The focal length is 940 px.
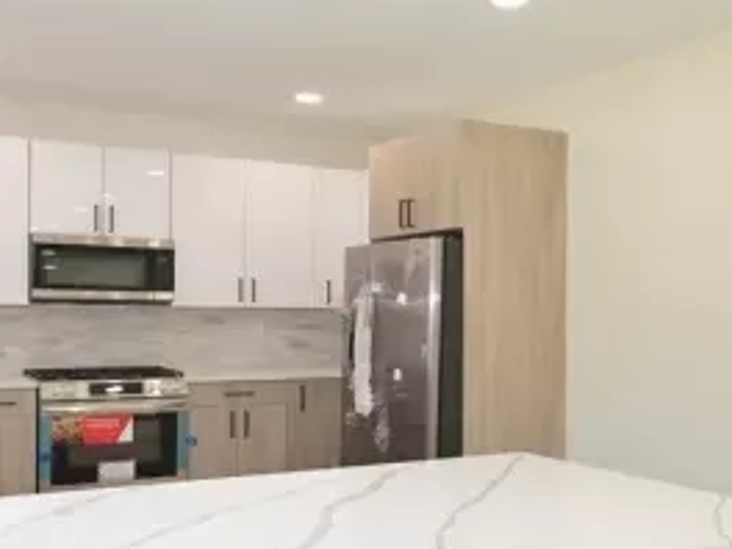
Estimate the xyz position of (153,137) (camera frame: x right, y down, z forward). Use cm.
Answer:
(-122, -81, 588)

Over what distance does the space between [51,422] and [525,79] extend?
295 centimetres

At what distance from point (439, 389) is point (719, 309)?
4.50ft

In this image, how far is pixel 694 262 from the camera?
13.2 ft

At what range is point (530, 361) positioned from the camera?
4.69m

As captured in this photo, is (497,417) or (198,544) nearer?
(198,544)

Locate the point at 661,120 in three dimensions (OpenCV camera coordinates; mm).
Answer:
(1374, -710, 4239)

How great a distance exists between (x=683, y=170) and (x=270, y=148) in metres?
2.87

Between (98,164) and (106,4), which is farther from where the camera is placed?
(98,164)

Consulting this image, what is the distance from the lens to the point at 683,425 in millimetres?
4037

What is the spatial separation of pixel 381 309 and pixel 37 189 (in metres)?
1.91

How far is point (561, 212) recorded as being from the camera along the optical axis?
15.8 ft

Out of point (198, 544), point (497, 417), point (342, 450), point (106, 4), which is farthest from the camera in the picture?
point (342, 450)

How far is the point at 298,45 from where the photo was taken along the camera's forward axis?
435 centimetres

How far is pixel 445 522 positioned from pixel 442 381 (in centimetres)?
281

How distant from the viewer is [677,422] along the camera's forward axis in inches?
160

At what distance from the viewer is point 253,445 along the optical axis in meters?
5.39

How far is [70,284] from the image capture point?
5238mm

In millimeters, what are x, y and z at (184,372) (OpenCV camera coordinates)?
(-1009, 573, 5608)

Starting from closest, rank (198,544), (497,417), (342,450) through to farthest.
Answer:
(198,544), (497,417), (342,450)

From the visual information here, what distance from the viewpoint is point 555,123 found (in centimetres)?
497

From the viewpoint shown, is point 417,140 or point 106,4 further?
point 417,140

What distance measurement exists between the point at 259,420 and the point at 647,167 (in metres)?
2.56
